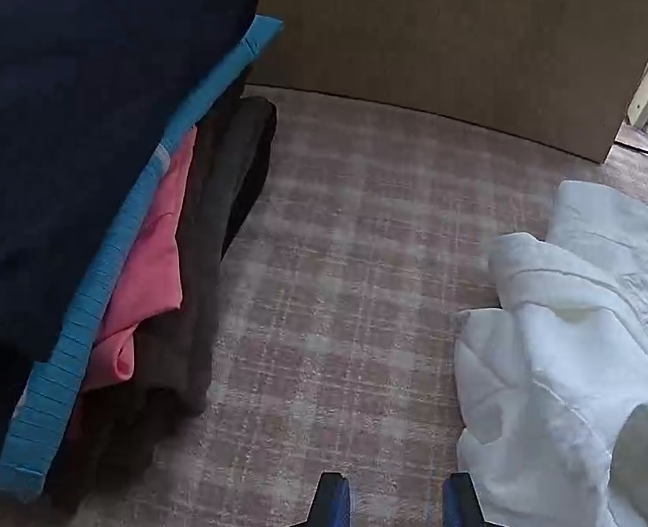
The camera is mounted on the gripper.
The distance between the camera and the spot at pixel (x=75, y=57) comes out to 0.15 meters.
Checking the spot at pixel (x=85, y=69) against the spot at pixel (x=623, y=190), the farther from the camera turns out to be the spot at pixel (x=623, y=190).
The spot at pixel (x=623, y=58) lies at roughly 0.32 meters from the camera.
Between the spot at pixel (x=252, y=390) and the spot at pixel (x=61, y=322), the lens is nearest to the spot at pixel (x=61, y=322).
The distance between the lens and the spot at pixel (x=48, y=67) is 0.15 meters.
In the real scene, the spot at pixel (x=623, y=190) and the spot at pixel (x=623, y=58) are separated by 0.12 meters, point to point.
As the crow flies, the spot at pixel (x=252, y=390) to the spot at pixel (x=75, y=57) is 0.17 meters.
